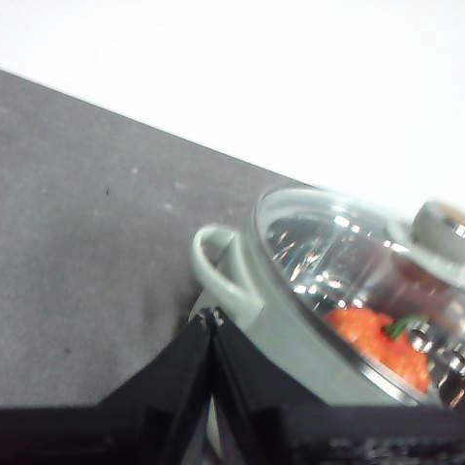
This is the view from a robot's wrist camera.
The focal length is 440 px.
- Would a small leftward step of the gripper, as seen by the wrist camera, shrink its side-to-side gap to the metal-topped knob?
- No.
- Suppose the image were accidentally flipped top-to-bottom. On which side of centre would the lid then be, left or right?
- Right.
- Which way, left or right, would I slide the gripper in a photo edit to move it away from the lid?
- Left.
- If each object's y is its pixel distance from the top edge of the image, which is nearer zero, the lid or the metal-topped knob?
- The metal-topped knob.
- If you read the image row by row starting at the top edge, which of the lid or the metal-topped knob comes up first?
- The metal-topped knob.
